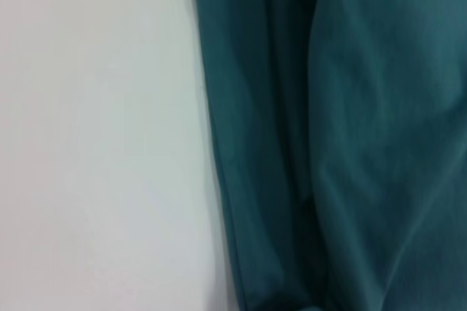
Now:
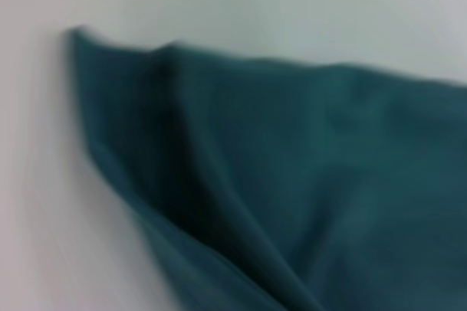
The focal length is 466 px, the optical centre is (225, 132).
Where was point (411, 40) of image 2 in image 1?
out of view
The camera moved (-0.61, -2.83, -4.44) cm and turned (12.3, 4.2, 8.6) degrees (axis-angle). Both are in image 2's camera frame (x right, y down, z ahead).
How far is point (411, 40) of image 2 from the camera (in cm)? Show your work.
Same point in image 1: out of view, so can't triangulate
Depth by eye ≈ 43.8 cm
